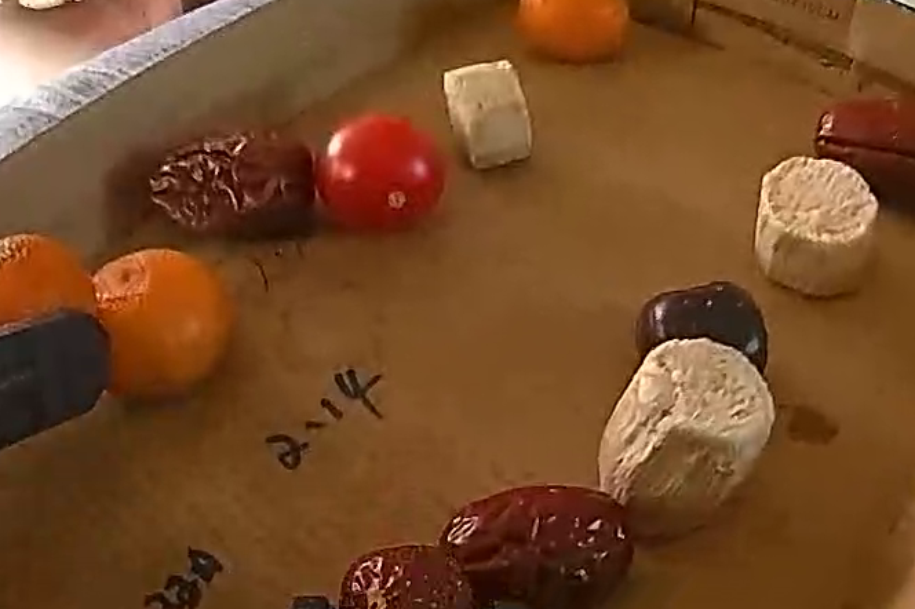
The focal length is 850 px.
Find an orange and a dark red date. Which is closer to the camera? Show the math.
Orange: pixel (163, 307), depth ≈ 16.1 cm
Dark red date: pixel (553, 550), depth ≈ 13.0 cm
Comparison: 13.0 < 16.1
Closer to the camera: dark red date
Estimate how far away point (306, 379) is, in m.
0.174
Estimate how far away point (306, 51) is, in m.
0.234
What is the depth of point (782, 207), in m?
0.173
